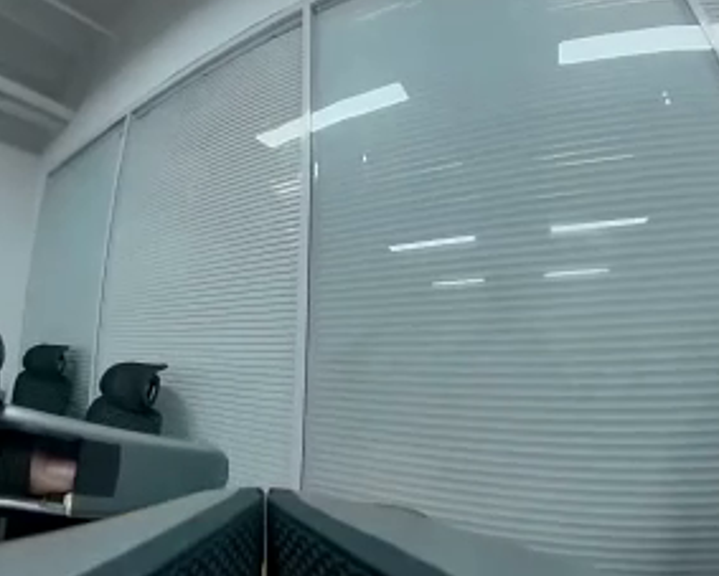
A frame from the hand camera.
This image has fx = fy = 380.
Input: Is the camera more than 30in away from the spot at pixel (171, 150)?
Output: yes
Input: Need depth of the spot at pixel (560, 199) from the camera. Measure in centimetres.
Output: approximately 78.6cm
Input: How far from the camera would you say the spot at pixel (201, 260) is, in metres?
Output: approximately 1.189m
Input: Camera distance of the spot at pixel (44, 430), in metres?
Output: approximately 0.084m
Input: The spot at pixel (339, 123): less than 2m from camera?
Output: yes
